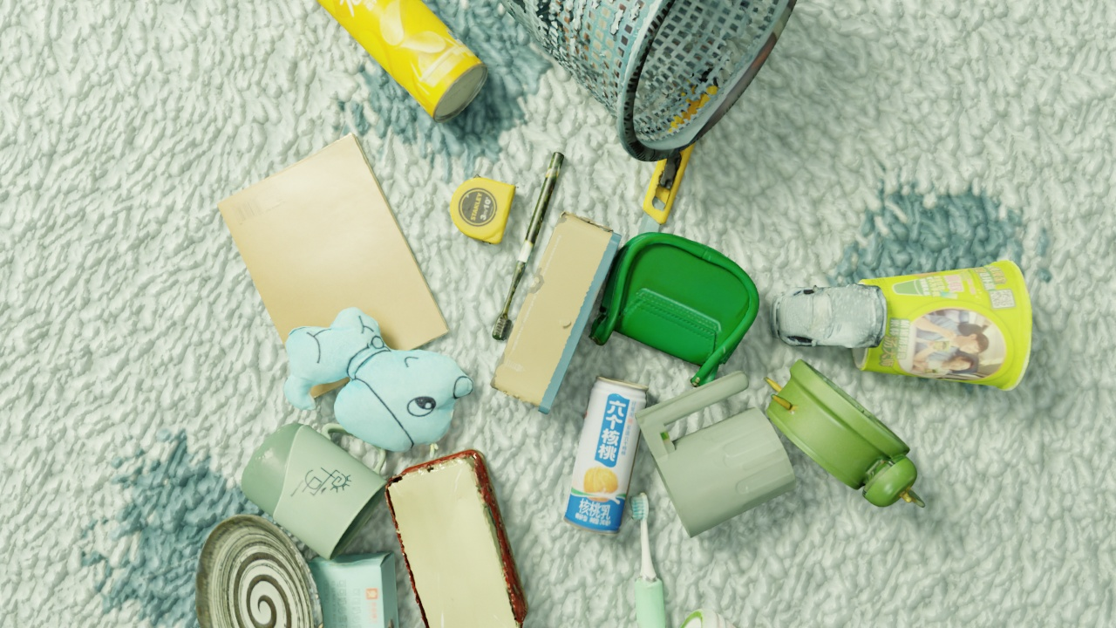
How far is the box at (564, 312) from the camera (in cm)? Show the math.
Opposite edges: (593, 222), (518, 400)
Actual size across the line of sight ≈ 17.1 cm
Size in the image = √((593 - 518)² + (400 - 222)²) = 193 px
Focal length ≈ 800 px
Depth = focal length · actual size / size in the image = 800 · 17.1 / 193 = 70.9 cm
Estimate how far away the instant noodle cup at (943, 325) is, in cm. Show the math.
Opposite edges: (852, 350), (1030, 350)
Actual size across the line of sight ≈ 15.4 cm
Size in the image = 1030 - 852 = 178 px
Depth = focal length · actual size / size in the image = 800 · 15.4 / 178 = 69.2 cm
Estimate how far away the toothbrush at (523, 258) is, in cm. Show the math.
Opposite edges: (558, 152), (497, 341)
Actual size across the line of sight ≈ 18.5 cm
Size in the image = √((558 - 497)² + (341 - 152)²) = 199 px
Depth = focal length · actual size / size in the image = 800 · 18.5 / 199 = 74.4 cm
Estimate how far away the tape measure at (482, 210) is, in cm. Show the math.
Opposite edges: (487, 178), (472, 238)
Actual size across the line of sight ≈ 5.8 cm
Size in the image = √((487 - 472)² + (238 - 178)²) = 62 px
Depth = focal length · actual size / size in the image = 800 · 5.8 / 62 = 74.8 cm
